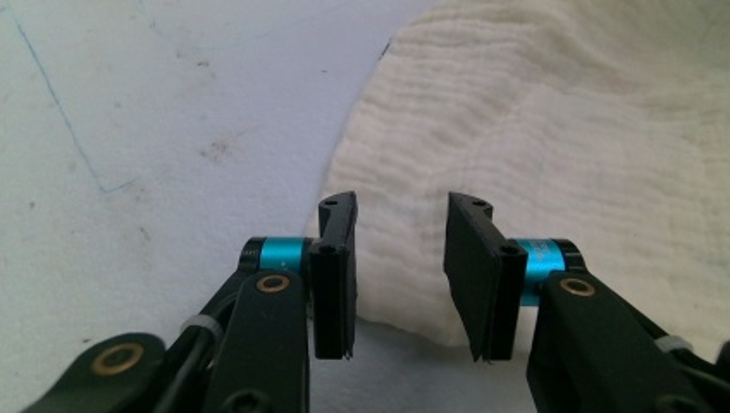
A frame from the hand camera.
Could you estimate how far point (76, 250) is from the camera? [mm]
120 millimeters
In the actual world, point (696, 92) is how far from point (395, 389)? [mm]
205 millimeters
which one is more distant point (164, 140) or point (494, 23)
Point (494, 23)
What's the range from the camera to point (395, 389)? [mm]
102 millimeters
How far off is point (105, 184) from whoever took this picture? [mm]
135 millimeters
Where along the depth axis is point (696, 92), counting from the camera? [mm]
183 millimeters
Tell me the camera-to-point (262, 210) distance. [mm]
132 millimeters
